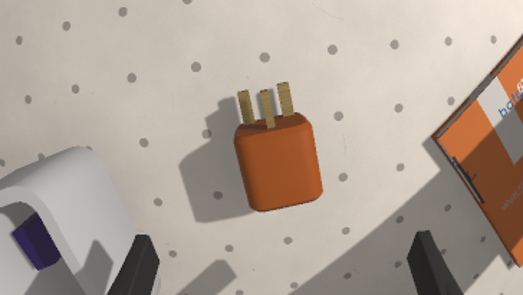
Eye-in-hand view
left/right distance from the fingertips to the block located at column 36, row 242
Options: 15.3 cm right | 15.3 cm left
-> 15.3 cm left
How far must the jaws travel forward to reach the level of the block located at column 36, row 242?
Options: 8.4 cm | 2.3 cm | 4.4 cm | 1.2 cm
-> 2.3 cm
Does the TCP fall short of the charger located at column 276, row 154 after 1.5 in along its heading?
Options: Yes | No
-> Yes
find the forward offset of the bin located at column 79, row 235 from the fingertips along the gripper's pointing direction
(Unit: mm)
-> 12 mm
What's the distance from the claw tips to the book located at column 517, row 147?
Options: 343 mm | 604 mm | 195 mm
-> 195 mm
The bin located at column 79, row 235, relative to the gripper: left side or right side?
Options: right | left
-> left
